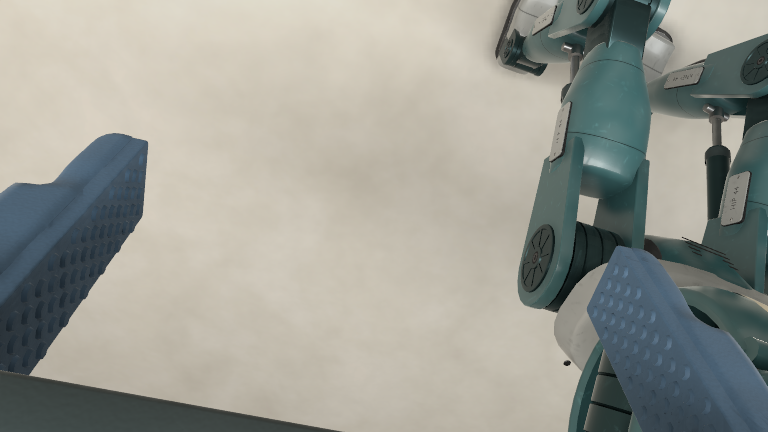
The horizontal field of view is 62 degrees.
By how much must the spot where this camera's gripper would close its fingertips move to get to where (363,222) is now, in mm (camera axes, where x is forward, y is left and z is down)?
(1532, 53, 14)

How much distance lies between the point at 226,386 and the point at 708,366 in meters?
2.12

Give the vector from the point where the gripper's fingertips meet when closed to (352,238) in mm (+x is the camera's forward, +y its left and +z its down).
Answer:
(1564, 84, 57)

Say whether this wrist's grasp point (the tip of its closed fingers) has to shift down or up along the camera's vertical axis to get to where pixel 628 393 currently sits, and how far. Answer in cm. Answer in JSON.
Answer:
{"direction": "down", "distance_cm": 3.4}

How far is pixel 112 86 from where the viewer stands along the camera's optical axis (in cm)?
150.6

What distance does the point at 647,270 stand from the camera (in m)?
0.14

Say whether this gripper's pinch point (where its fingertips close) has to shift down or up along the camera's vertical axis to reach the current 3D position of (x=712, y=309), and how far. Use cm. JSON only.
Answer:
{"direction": "down", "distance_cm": 4.9}

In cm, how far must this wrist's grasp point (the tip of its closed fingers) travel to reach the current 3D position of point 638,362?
6.3

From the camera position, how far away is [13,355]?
95mm

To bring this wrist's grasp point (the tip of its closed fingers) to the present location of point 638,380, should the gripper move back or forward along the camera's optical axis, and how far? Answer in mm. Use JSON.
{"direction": "back", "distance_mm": 21}

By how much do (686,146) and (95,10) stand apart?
53.97 inches

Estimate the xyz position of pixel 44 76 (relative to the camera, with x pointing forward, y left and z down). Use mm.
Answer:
(1502, 792, -326)

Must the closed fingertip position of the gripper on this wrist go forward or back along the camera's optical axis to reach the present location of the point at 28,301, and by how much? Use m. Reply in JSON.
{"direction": "back", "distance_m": 0.058}

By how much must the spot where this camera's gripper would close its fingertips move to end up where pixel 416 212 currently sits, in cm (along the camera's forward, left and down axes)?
(150.4, -8.4, -1.2)

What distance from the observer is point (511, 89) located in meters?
1.45

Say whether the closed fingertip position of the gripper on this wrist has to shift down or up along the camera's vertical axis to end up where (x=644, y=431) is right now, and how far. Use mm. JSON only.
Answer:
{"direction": "down", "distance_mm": 39}

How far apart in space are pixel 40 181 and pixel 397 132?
94.2cm

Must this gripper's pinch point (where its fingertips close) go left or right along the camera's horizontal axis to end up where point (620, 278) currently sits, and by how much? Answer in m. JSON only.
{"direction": "right", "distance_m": 0.055}

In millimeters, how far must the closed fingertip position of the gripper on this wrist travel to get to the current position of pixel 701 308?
293

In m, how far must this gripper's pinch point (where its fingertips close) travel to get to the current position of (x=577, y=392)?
0.36
